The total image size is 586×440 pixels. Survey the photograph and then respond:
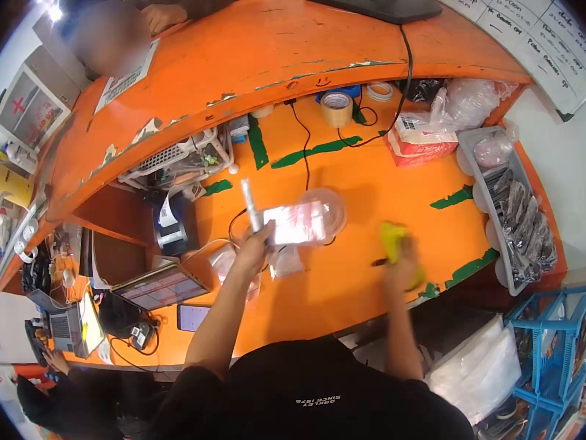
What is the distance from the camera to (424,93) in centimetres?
61.1

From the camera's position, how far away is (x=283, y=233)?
442 millimetres

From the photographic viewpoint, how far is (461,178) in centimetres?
56.0

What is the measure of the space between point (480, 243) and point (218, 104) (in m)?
0.74

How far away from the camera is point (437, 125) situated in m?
0.46

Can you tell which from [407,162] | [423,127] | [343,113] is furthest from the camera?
[343,113]

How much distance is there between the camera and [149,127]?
0.788 ft

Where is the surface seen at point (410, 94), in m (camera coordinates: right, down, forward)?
(0.429, -0.469, 0.656)

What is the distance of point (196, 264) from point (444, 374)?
73.7 cm

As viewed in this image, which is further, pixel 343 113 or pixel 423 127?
pixel 343 113

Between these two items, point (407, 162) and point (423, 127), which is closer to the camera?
point (423, 127)

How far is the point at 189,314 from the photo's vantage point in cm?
54.8

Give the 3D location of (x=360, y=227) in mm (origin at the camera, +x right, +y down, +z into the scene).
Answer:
(173, 19, 563)

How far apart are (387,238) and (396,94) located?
0.57 m

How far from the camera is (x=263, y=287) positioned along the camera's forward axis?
0.55 meters

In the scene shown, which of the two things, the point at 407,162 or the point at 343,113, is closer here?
the point at 407,162

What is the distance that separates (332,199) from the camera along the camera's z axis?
550mm

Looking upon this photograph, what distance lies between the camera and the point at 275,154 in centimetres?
67.1

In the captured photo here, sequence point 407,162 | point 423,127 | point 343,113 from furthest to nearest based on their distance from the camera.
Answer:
point 343,113
point 407,162
point 423,127

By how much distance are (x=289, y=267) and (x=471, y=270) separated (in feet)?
1.72

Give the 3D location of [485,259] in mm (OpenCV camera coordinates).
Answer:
(583, 114, 487)

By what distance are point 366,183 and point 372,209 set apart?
0.265 ft

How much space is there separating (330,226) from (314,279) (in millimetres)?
136
